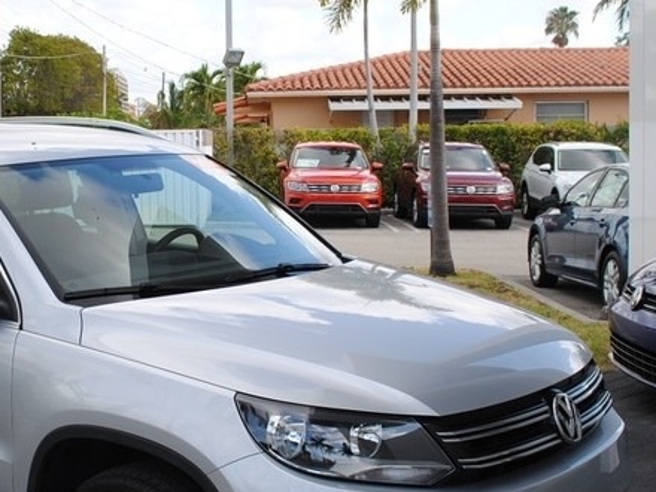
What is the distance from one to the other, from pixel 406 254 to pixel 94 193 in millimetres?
12524

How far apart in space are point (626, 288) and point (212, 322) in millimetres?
4330

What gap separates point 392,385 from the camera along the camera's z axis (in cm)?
311

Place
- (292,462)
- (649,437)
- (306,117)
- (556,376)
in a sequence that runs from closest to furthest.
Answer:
(292,462), (556,376), (649,437), (306,117)

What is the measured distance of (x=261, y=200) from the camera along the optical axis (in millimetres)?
4857

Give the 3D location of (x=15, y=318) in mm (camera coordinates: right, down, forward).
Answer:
(-1024, 240, 3469)

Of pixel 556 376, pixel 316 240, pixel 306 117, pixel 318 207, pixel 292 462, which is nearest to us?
pixel 292 462

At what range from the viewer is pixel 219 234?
425 centimetres

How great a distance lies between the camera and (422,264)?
15132mm

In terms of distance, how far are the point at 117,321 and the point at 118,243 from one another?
0.58 metres

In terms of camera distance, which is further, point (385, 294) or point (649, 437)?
point (649, 437)

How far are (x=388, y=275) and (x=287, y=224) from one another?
1.91ft

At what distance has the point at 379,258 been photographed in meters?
15.6

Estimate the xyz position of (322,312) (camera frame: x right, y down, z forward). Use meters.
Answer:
(-0.02, 0.22, 3.59)

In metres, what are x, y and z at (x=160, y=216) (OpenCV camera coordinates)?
(-0.65, -0.11, 4.17)

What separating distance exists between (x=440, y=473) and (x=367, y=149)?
23.6m

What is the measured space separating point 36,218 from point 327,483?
59.3 inches

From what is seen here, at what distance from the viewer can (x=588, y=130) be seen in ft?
93.0

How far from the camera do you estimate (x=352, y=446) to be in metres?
3.02

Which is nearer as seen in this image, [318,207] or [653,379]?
[653,379]

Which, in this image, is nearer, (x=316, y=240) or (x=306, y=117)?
(x=316, y=240)

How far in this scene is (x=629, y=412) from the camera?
6.61 metres

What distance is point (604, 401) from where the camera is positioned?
154 inches
